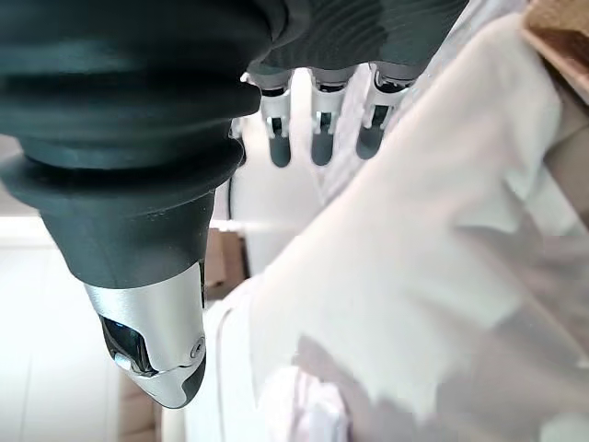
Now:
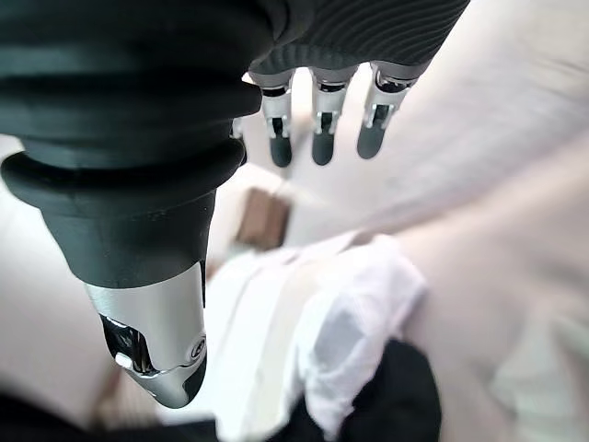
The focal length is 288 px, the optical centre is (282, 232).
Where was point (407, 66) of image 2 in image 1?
on the gripper
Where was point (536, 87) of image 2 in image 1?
hidden
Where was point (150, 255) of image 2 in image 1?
on the gripper
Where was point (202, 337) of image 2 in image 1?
on the gripper
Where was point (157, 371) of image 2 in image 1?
on the gripper
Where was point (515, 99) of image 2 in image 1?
hidden
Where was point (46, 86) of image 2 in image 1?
on the gripper
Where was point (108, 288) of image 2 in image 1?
on the gripper
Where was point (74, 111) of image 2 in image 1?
on the gripper
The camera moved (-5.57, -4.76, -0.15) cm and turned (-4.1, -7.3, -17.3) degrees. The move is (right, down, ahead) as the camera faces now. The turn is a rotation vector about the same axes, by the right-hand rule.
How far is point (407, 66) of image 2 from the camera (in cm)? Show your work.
Match in image 1: it moves with the camera, so can't triangulate
Depth ≈ 11.0 cm
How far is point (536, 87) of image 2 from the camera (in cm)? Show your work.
Match in image 1: hidden, so can't triangulate
Depth ≈ 73.9 cm
